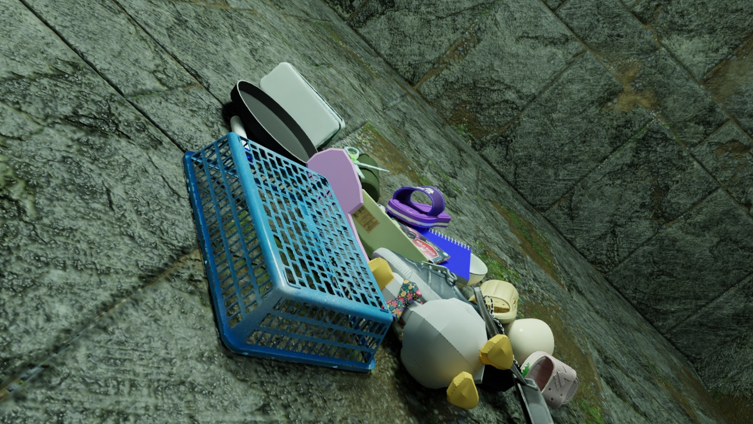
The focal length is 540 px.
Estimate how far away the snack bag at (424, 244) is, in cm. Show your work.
Edge pixels: (392, 219), (446, 260)
Real span: about 14.1 cm
Span in the image = sqrt((446 - 392)^2 + (260 - 219)^2) = 68 px
Distance from the camera = focal length * real span / span in the image = 540 * 14.1 / 68 = 112.0 cm
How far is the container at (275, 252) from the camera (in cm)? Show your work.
Edge pixels: (251, 140), (299, 362)
Real span: about 32.8 cm
Span in the image = sqrt((299 - 251)^2 + (362 - 140)^2) = 227 px
Distance from the camera = focal length * real span / span in the image = 540 * 32.8 / 227 = 78.0 cm
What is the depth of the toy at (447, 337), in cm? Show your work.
Edge pixels: (375, 256), (505, 370)
Real span: about 27.3 cm
Span in the image = sqrt((505 - 375)^2 + (370 - 256)^2) = 173 px
Distance from the camera = focal length * real span / span in the image = 540 * 27.3 / 173 = 85.2 cm
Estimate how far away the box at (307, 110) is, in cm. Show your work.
Edge pixels: (271, 71), (334, 139)
Real span: about 21.5 cm
Span in the image = sqrt((334 - 271)^2 + (139 - 71)^2) = 93 px
Distance from the camera = focal length * real span / span in the image = 540 * 21.5 / 93 = 124.8 cm
